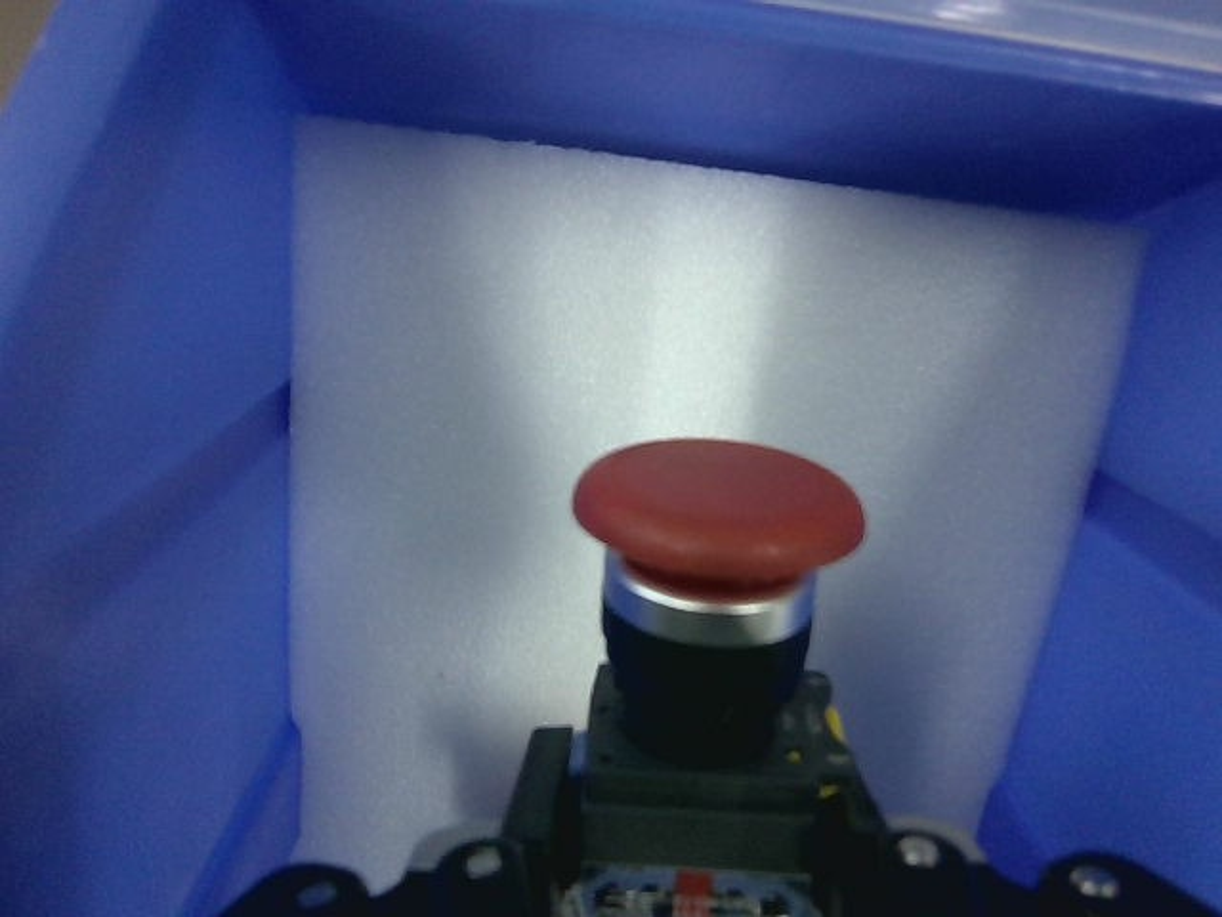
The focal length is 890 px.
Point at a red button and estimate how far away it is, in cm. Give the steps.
Location: (707, 516)
Opposite edges: (577, 516), (862, 516)
Size in the image = 862 − 577 = 285 px
Physical size ≈ 4.5 cm
Distance from the camera = focal length × physical size ÷ size in the image = 890 × 4.5 ÷ 285 = 14.1 cm
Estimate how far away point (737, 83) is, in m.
0.160
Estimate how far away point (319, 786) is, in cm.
22.8
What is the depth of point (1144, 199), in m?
0.186
